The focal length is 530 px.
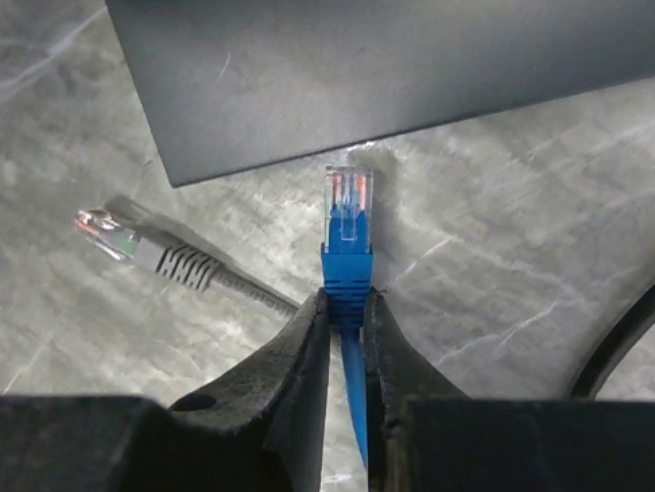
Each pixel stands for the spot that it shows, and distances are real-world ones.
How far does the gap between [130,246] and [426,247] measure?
94 mm

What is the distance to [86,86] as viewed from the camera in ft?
0.519

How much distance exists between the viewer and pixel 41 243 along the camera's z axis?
18.5 cm

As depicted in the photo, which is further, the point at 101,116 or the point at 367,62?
the point at 101,116

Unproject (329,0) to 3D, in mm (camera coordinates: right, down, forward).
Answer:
(0, -47, 101)

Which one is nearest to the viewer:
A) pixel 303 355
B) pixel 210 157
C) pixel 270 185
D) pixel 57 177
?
pixel 303 355

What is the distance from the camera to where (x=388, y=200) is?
14.3 cm

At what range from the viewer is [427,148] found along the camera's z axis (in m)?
0.135

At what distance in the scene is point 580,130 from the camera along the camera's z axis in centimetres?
12.2

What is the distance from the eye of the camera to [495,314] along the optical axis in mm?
145

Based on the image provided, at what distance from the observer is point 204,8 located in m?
0.110

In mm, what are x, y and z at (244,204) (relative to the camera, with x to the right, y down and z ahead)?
(-24, -12, 156)

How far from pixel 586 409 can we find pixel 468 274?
113 mm

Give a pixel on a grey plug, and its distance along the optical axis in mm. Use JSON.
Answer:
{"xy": [105, 233], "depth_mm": 174}

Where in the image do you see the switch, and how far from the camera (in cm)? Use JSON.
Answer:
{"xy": [465, 27], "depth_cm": 9.8}

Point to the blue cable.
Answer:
(352, 384)

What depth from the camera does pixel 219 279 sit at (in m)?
0.168

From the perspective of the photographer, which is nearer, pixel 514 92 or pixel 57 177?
pixel 514 92

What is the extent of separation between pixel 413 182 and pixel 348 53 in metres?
0.045

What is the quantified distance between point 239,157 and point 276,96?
0.063 feet
